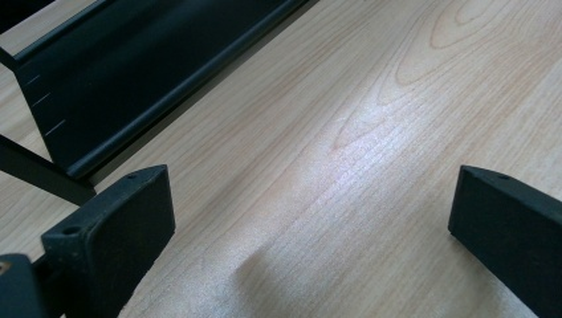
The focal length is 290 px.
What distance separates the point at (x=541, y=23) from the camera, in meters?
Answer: 0.170
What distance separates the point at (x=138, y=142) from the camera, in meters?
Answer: 0.207
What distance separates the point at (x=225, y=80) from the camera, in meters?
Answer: 0.221
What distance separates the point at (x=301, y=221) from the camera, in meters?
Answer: 0.140
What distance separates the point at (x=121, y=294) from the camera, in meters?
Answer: 0.067
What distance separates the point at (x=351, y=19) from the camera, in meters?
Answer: 0.220
